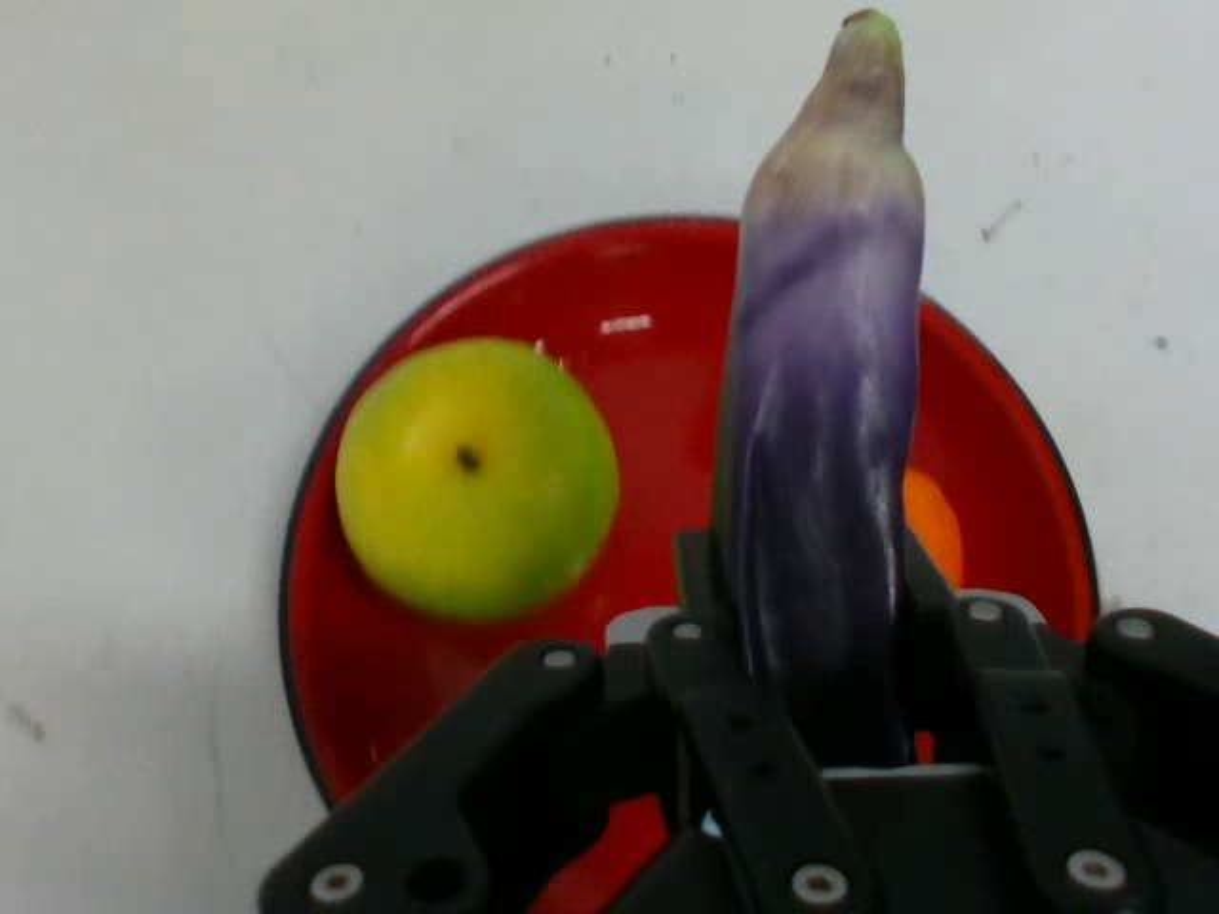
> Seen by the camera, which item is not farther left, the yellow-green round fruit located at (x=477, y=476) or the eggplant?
The eggplant.
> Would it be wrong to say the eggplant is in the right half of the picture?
No.
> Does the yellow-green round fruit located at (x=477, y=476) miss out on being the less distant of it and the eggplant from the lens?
Yes.
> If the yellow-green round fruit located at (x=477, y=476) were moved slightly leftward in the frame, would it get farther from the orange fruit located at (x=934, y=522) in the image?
Yes.
